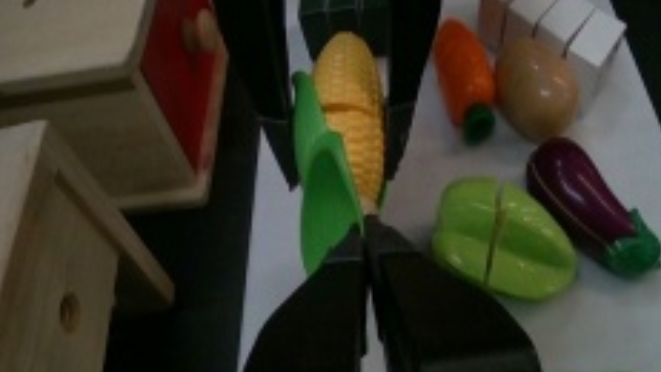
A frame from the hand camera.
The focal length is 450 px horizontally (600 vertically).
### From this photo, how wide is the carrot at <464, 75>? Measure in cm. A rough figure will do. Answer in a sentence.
To grasp the carrot at <464, 75>, the gripper must open about 3 centimetres.

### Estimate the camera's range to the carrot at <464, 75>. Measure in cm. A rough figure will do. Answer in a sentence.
The range from the camera to the carrot at <464, 75> is 27 centimetres.

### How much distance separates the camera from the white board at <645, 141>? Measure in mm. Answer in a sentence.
Relative to the camera, the white board at <645, 141> sits at a depth of 262 millimetres.

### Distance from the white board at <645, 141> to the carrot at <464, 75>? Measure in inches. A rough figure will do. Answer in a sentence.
The distance separating the carrot at <464, 75> and the white board at <645, 141> is roughly 4 inches.

